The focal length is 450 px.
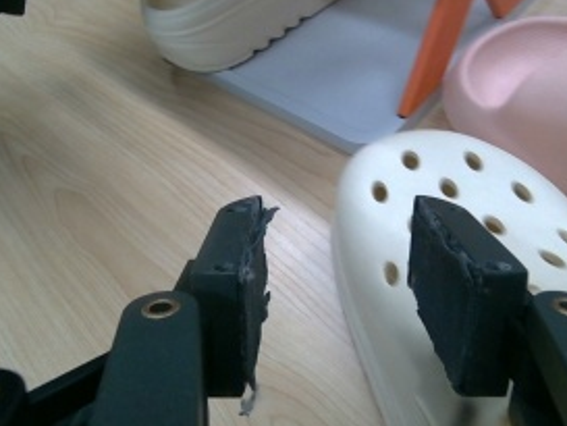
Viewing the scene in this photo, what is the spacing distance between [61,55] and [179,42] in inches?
7.36

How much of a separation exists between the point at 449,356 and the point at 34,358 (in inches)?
9.51

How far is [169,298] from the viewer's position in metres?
0.073

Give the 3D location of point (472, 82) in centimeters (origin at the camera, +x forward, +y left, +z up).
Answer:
(23.4, -10.0, 6.9)

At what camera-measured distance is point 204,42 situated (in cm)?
31.3

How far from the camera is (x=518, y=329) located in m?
0.071

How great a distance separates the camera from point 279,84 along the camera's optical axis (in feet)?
1.029

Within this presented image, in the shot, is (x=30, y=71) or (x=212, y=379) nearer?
(x=212, y=379)

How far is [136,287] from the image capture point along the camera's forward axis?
259mm

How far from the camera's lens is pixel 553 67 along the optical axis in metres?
0.197

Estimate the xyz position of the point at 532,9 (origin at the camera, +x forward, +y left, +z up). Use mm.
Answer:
(306, -175, 143)

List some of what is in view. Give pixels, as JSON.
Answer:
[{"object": "clog", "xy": [487, 219]}]

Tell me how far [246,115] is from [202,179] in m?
0.059

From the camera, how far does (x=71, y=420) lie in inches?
2.55

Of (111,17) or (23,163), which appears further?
(111,17)

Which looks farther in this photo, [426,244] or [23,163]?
[23,163]

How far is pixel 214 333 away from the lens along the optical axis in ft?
0.250

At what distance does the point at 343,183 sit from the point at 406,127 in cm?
9.6
